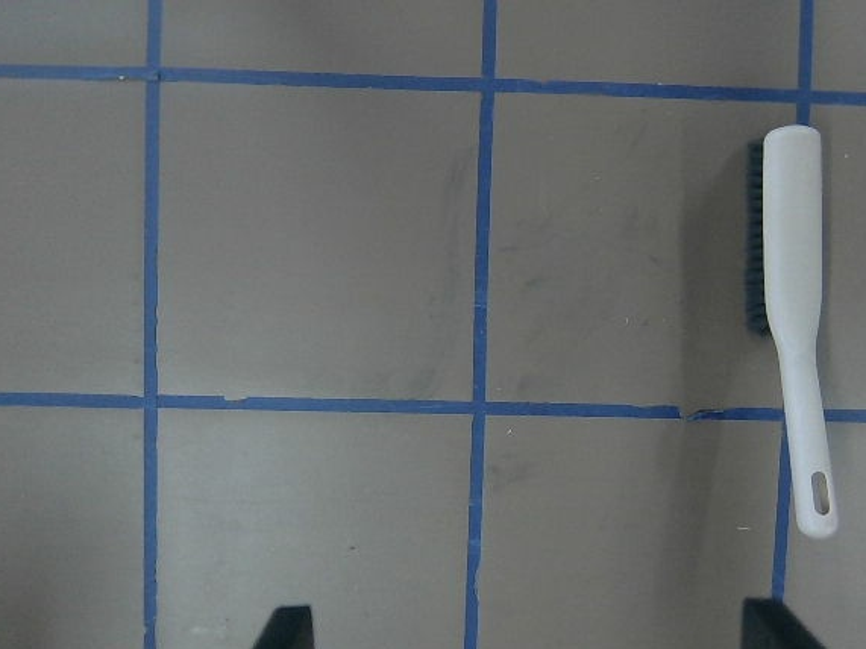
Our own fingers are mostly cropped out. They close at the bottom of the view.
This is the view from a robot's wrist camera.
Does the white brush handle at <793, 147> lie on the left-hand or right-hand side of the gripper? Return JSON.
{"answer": "right"}
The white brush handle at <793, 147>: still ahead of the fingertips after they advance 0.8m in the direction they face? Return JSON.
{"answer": false}
